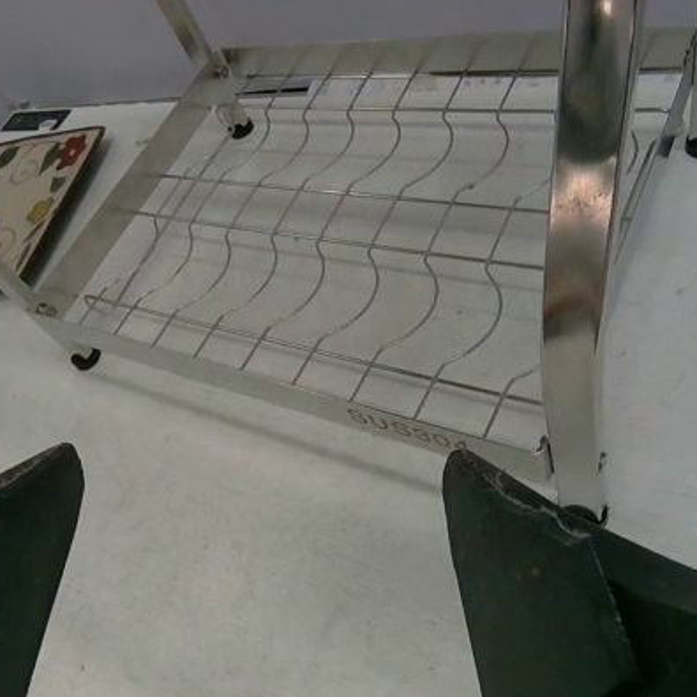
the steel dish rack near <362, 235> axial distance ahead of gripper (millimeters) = 318
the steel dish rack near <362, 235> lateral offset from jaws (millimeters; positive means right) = 56
